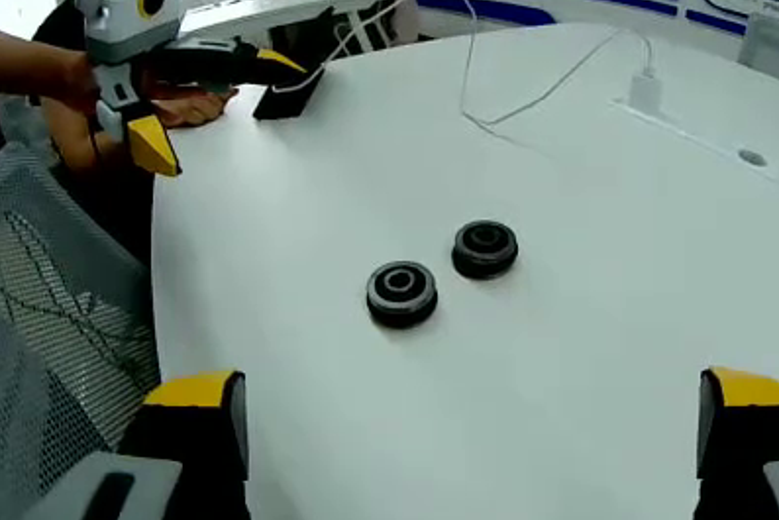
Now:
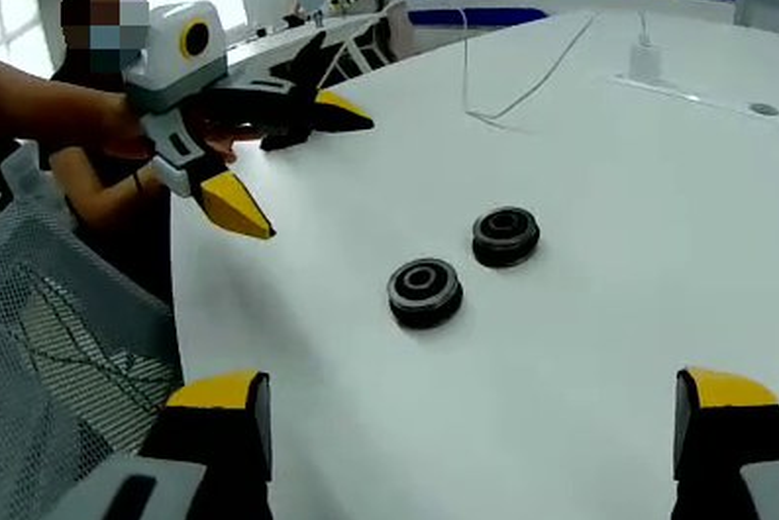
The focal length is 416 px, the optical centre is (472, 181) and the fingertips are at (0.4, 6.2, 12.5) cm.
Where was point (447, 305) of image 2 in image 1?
[423, 309]
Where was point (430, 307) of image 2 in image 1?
[406, 310]
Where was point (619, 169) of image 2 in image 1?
[604, 198]
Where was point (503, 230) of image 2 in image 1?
[484, 244]
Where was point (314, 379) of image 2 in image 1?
[287, 370]
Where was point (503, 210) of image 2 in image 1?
[485, 224]
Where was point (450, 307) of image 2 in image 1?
[426, 312]
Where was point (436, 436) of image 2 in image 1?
[403, 437]
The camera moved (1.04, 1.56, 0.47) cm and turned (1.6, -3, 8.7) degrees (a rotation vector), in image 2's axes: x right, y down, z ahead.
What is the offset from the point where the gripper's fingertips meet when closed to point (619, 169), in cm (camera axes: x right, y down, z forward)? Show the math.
Match in image 1: (604, 198)
Lens distortion: small
With the camera's turn undone = (604, 198) rotated by (-1.6, 3, -8.7) degrees = (630, 188)
Shift in y = 188 - 169 = 19 px
Pixels from centre = 188 - 181 = 7 px
Depth = (focal length * move down - pixels from centre * move ahead) / shift = (416 * 1.56 - 7 * 0.47) / 19 = (648.96 - 3.29) / 19 = 645.67 / 19 = 34.0 cm
Right of the camera ~ 12.5 cm
Down from the camera ~ -1.0 cm
Offset = (right, down, depth) - fingertips = (12.5, -1.0, 34.0) - (0.4, 6.2, 12.5) = (12.1, -7.2, 21.5) cm
Would the fingertips close on that exact spot? no
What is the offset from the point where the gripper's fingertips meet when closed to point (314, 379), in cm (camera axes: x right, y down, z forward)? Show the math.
Match in image 1: (287, 370)
Lens distortion: too large to triangulate
Estimated depth ~ 19.9 cm
Right of the camera ~ -8.7 cm
Down from the camera ~ 10.9 cm
Offset = (right, down, depth) - fingertips = (-8.7, 10.9, 19.9) - (0.4, 6.2, 12.5) = (-9.1, 4.7, 7.4) cm
Would the fingertips close on that exact spot? no
